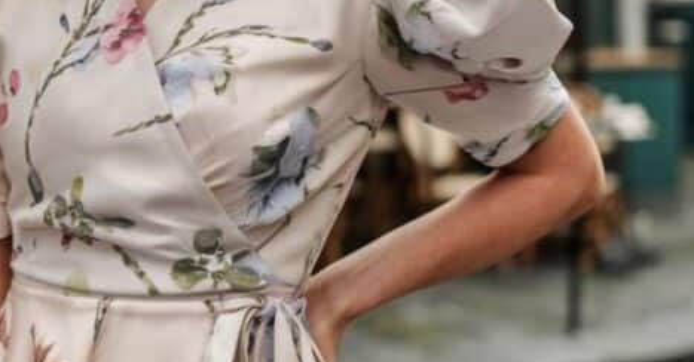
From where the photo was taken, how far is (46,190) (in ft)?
5.61

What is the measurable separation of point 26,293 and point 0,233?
0.10 metres

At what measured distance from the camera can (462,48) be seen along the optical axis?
1.71 metres

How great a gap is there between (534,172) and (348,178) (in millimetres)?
200

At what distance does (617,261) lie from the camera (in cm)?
1205

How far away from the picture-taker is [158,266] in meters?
1.67

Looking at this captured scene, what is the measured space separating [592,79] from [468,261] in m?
13.7

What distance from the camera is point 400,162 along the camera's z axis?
1303 centimetres

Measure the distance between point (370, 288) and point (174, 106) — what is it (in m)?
0.32

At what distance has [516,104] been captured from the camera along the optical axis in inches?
69.3

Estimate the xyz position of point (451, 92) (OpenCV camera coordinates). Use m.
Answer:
(0.11, -0.09, 1.76)

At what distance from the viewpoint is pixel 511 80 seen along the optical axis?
1747 millimetres

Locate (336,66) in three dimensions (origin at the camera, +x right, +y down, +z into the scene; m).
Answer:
(-0.01, -0.11, 1.69)

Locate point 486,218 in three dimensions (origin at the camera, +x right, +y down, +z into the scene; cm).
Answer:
(15, 4, 181)

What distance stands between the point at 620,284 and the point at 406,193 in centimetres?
213

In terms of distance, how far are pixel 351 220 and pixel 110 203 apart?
1110 centimetres

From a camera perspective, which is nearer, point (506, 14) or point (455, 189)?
point (506, 14)

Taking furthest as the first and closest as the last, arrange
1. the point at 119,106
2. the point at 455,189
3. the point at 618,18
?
the point at 618,18 > the point at 455,189 > the point at 119,106

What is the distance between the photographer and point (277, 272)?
1.70 metres

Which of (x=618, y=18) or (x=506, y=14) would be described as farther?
(x=618, y=18)

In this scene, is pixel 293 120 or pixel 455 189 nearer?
pixel 293 120

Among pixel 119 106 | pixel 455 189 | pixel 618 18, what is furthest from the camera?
pixel 618 18

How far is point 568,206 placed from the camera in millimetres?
1820
